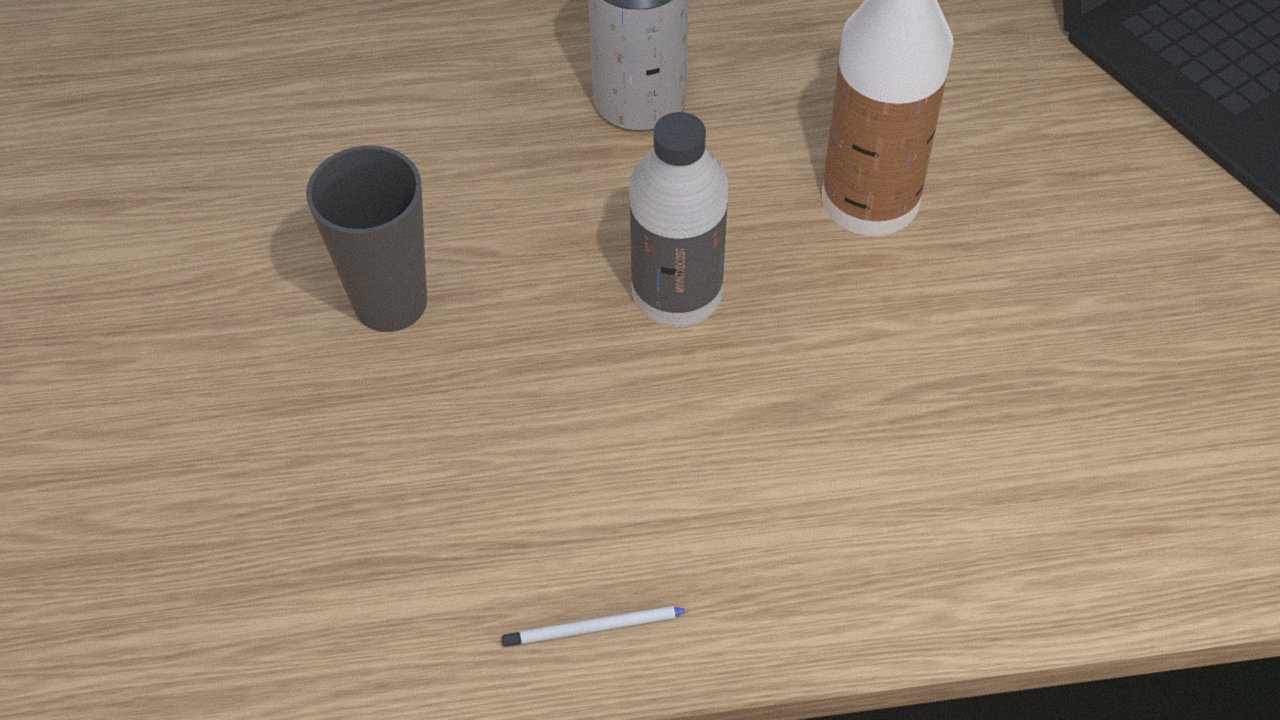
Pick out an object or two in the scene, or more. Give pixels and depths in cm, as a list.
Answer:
- bottle (678, 225): 93.2 cm
- pen (591, 625): 89.2 cm

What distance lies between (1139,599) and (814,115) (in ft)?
1.34

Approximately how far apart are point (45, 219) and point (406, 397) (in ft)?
0.96

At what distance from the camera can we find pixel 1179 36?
114.1 cm

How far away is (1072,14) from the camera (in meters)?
1.14

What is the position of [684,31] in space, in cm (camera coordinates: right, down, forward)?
(3.0, -21.8, 105.6)

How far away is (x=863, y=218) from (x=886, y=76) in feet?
0.43

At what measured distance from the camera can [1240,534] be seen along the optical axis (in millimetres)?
928

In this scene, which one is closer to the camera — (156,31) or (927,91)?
(927,91)

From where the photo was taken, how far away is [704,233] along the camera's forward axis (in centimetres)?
94.4

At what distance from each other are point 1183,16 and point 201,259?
2.347ft

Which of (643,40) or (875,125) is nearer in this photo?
(875,125)

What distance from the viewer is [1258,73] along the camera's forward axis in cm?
112.1

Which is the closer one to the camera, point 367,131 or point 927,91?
point 927,91

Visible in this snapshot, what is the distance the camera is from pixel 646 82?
42.02 inches

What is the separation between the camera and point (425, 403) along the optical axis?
3.232 feet

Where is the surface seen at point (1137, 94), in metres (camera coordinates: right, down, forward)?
(0.351, -0.187, 1.120)

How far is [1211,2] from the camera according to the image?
1.16m
